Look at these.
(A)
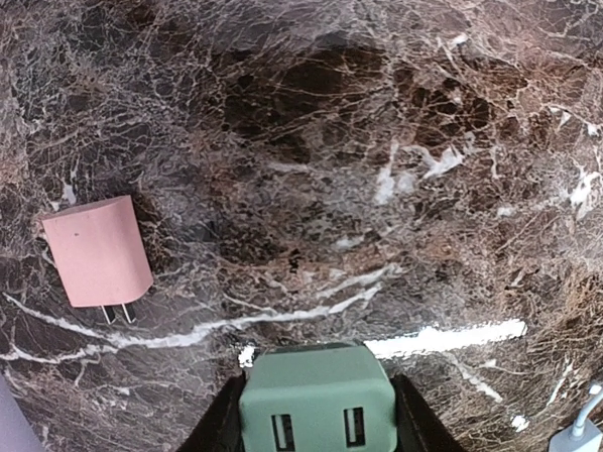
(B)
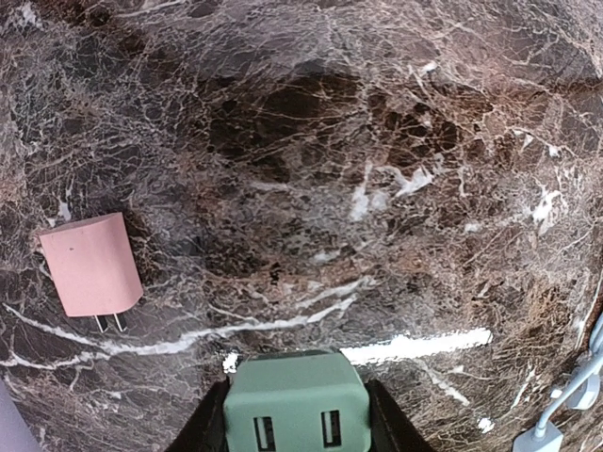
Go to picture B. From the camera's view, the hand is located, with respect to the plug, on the right.
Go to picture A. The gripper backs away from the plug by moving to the right.
